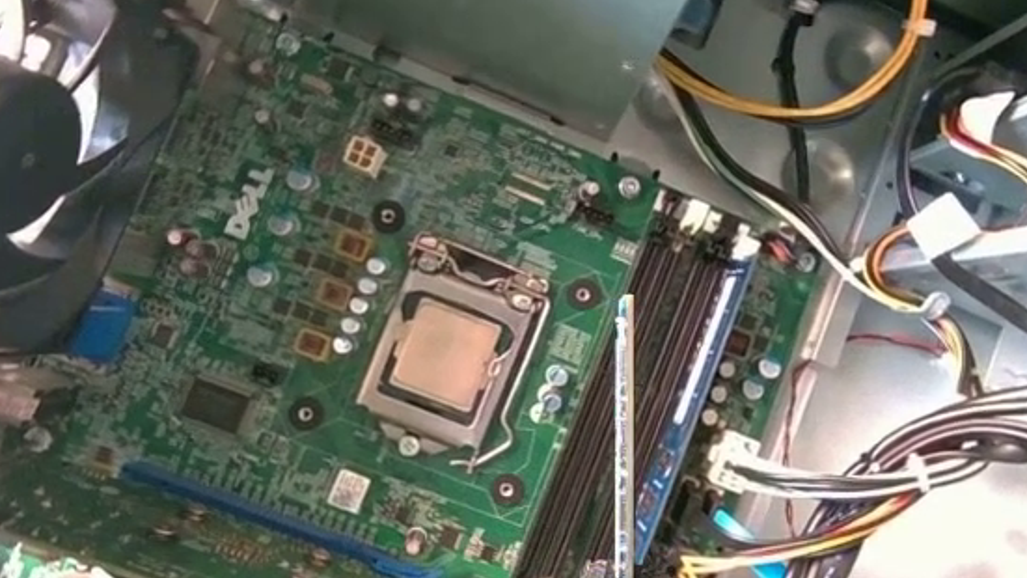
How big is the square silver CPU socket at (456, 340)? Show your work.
True size ≈ 6.8 cm
Opposite edges: (422, 438), (487, 255)
Apparent size = √((487 - 422)² + (438 - 255)²) = 194 px
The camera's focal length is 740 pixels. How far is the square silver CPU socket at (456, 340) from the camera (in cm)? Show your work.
Depth = focal length · true size / apparent size = 740 · 6.8 / 194 = 25.9 cm
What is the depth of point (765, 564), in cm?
23.7
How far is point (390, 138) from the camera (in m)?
0.26
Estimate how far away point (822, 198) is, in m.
0.30
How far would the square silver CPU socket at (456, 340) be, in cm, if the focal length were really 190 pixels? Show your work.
Depth = focal length · true size / apparent size = 190 · 6.8 / 194 = 6.7 cm
